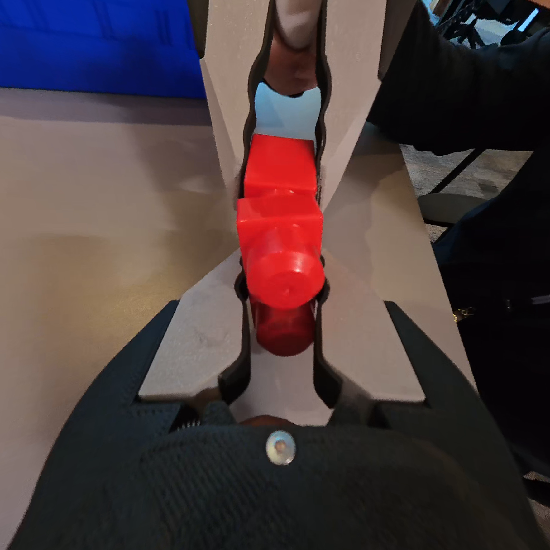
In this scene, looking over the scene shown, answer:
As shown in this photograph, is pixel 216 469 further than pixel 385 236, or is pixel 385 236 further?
pixel 385 236

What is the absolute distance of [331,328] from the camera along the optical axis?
8.1 centimetres

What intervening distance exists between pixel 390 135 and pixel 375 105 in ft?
0.184

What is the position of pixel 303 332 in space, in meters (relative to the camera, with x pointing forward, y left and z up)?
(0.097, -0.011, -0.022)

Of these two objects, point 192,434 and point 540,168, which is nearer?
point 192,434

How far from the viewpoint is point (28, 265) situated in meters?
0.182

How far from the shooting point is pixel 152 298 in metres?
0.188

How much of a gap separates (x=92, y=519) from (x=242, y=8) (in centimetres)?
16.1

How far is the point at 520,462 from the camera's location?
13.40 inches

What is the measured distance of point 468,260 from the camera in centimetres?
33.6

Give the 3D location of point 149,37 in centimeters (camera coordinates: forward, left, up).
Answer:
(23.0, 11.3, 21.5)

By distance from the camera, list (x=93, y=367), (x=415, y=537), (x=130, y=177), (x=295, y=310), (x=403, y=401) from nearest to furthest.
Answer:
(x=415, y=537)
(x=403, y=401)
(x=295, y=310)
(x=93, y=367)
(x=130, y=177)

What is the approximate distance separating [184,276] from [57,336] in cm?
8.5

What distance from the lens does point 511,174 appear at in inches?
72.09

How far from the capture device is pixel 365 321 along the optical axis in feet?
0.274

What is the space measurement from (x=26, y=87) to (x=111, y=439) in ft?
1.156

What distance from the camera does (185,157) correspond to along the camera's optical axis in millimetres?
253

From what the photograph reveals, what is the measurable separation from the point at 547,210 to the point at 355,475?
35.9cm

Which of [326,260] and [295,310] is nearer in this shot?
[295,310]

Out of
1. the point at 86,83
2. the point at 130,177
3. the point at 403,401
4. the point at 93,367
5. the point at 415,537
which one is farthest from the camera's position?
the point at 86,83

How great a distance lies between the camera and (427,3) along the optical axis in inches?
120.65

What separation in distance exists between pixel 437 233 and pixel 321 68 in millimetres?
1537

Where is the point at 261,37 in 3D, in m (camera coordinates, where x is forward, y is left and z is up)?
(0.104, 0.005, 0.099)
